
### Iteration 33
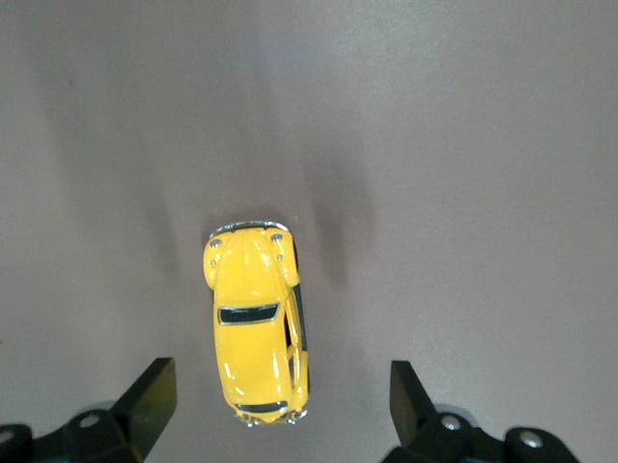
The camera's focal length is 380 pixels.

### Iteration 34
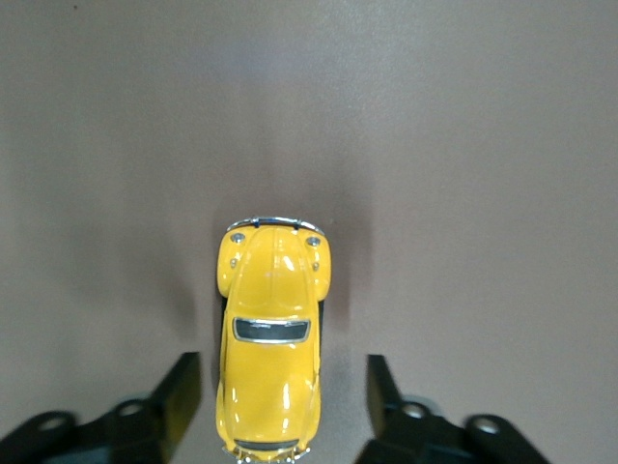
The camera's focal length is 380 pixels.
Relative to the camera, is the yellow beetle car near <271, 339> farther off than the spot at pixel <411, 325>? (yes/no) no
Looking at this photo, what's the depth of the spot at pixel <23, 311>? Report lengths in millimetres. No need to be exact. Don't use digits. one hundred fifty-nine millimetres
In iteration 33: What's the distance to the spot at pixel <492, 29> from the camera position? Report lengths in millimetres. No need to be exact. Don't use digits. one hundred seventy-seven millimetres
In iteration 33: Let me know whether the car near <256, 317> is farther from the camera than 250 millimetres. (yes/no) no
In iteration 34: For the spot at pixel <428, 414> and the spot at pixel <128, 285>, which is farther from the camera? the spot at pixel <128, 285>
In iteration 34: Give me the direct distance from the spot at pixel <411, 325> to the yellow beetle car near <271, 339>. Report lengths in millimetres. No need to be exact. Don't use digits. seventy-three millimetres
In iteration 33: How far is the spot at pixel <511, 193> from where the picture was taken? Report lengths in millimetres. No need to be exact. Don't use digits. one hundred eighty-nine millimetres
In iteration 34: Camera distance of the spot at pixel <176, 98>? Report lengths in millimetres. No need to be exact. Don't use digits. one hundred fifty-four millimetres
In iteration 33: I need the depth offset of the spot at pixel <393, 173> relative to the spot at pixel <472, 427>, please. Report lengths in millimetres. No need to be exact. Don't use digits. eighty-five millimetres
